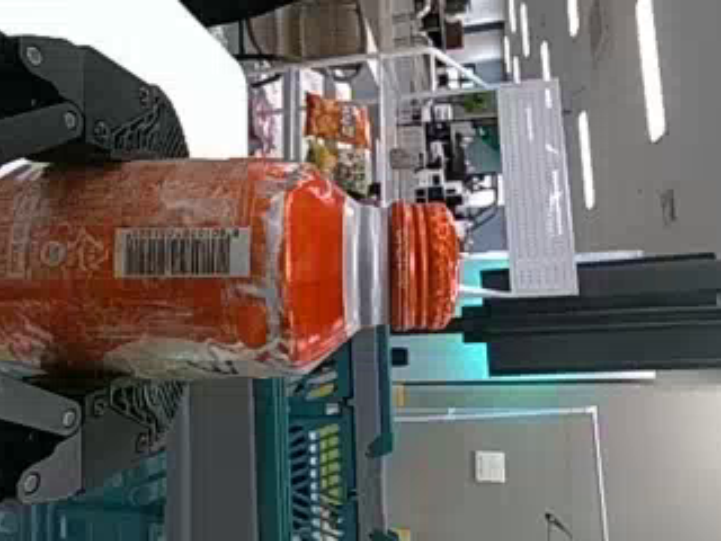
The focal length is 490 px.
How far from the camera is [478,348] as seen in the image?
7.226ft

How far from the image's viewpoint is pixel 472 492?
2.127m

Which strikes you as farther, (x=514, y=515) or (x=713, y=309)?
(x=514, y=515)

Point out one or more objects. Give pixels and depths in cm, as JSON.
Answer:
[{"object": "orange cap", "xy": [424, 267], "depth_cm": 14.2}]

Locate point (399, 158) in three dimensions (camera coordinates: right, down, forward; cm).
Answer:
(12.2, -34.7, 151.7)

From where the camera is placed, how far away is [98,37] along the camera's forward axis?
48.5 cm

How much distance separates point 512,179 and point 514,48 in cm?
747.3

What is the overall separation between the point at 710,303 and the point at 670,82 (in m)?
3.160

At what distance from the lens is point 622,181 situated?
477.7 centimetres

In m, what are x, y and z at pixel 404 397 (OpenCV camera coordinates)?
(0.202, 0.586, 2.247)

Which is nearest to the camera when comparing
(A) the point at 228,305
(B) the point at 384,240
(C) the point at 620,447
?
(A) the point at 228,305

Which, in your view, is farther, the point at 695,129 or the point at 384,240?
the point at 695,129

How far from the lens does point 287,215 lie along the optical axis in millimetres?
127

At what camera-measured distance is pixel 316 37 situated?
7.060 ft

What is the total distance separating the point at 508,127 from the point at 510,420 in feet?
4.154

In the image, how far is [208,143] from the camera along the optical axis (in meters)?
0.677

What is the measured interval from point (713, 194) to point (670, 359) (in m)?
2.334

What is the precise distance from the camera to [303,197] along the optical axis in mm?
131
